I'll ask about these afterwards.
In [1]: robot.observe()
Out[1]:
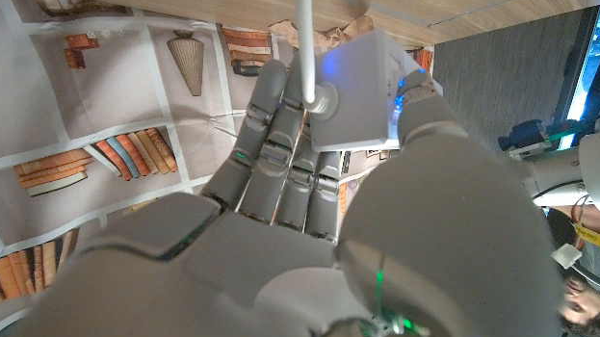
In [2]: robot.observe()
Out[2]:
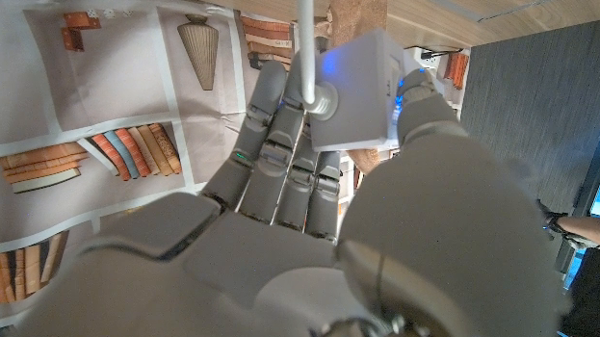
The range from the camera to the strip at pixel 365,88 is 106mm.
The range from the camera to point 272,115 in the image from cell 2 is 113mm.
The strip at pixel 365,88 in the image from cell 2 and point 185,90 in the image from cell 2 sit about 496mm from each other.
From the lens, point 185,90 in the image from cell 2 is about 492mm away.
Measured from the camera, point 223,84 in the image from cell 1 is 591mm away.
